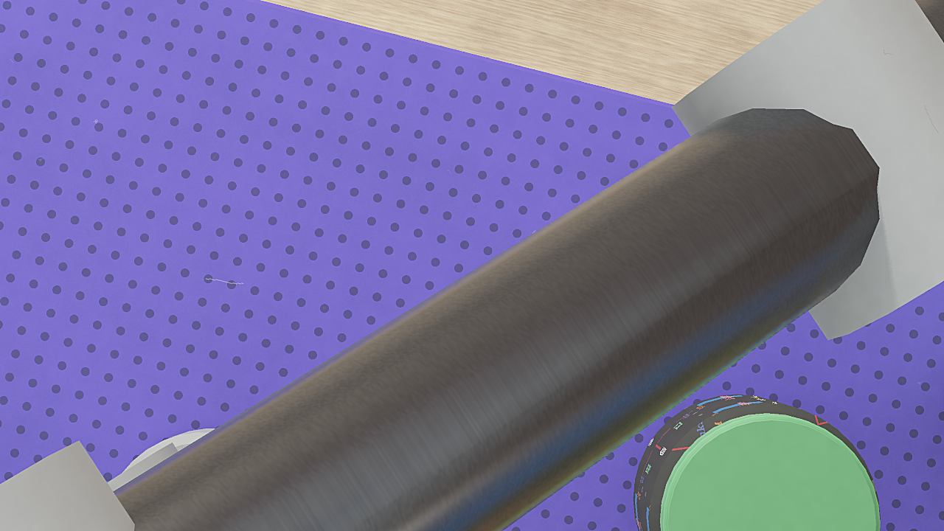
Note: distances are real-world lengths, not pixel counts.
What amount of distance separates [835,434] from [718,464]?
0.168 ft

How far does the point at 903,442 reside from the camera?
2.844 ft

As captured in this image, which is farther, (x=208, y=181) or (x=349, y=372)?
(x=208, y=181)

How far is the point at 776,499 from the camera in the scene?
759 mm

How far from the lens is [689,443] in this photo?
2.547 ft

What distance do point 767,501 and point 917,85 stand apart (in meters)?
0.31

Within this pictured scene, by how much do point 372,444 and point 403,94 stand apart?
48.9 cm

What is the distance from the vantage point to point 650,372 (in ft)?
1.42

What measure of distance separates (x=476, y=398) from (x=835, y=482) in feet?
1.25

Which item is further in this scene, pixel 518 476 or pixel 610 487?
pixel 610 487

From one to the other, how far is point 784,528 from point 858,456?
4.5cm

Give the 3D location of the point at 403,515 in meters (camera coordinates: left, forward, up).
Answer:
(0.013, 0.394, -0.049)

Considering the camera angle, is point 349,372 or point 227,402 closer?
point 349,372

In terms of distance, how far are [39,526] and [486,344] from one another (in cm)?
10.5

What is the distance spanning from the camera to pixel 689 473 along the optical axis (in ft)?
2.49

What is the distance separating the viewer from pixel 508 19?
1.82 meters

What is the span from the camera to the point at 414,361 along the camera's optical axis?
16.12 inches

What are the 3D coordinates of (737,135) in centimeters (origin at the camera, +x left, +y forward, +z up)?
(-6.2, 47.3, 3.1)

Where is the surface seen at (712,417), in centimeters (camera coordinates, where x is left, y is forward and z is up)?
(-9.3, 77.9, -5.9)

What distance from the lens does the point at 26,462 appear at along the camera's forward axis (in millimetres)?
868

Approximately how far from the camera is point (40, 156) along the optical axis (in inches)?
34.30
